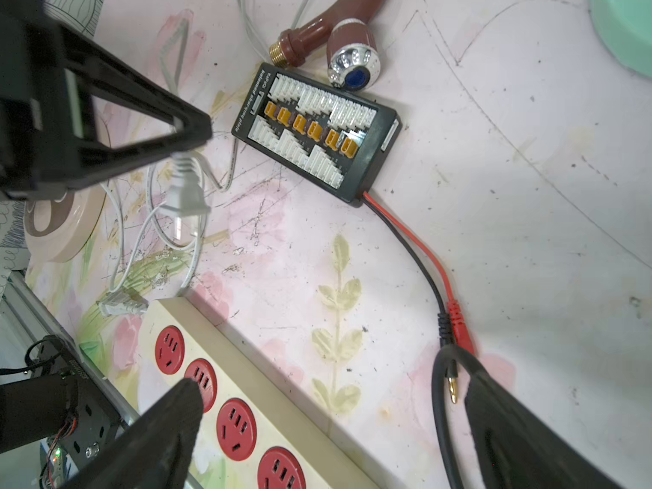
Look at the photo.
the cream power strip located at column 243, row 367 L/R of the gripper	left
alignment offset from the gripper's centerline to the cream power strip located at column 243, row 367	left 0.071 m, down 0.111 m
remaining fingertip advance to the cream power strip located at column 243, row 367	0.097 m
